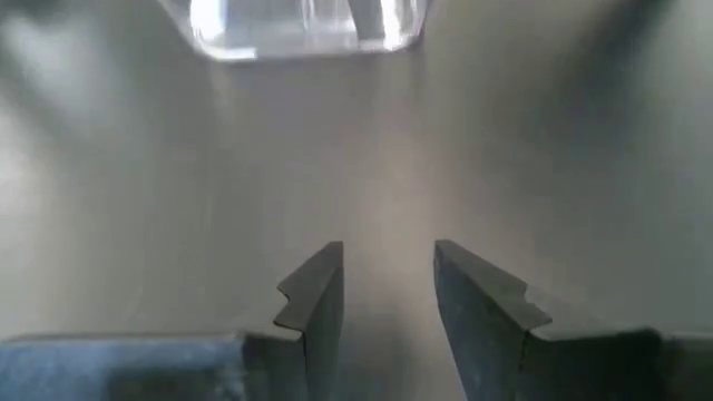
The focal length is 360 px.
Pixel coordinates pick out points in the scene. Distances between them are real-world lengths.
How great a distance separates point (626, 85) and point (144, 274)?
0.955 ft

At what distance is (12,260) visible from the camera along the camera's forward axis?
179 mm

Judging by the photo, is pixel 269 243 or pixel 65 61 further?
pixel 65 61

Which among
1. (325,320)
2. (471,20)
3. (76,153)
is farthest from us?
(471,20)

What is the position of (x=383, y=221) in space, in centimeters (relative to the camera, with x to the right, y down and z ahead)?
(1.5, 1.2, 18.5)

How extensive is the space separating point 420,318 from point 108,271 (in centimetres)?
15.5

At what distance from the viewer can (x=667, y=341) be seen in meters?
0.034

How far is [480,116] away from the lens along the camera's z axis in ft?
0.681

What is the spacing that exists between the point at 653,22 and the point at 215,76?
28.3 cm

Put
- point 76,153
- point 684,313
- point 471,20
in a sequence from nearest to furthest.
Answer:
point 684,313 → point 76,153 → point 471,20

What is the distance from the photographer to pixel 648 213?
18.6 cm

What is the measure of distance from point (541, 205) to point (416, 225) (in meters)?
0.068

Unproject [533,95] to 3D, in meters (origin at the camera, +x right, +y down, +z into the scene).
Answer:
(0.106, -0.061, 0.213)

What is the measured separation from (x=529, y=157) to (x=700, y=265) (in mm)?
96

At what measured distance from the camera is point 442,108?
210 millimetres

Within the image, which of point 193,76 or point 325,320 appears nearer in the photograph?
point 325,320

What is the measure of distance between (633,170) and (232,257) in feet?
0.718

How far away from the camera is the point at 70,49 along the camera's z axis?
22.6cm

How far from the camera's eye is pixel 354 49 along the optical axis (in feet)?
0.738

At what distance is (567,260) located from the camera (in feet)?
0.583

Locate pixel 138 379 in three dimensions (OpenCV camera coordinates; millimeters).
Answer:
(-23, 20, 38)

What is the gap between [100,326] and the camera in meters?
0.167

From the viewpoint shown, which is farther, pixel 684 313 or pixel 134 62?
pixel 134 62
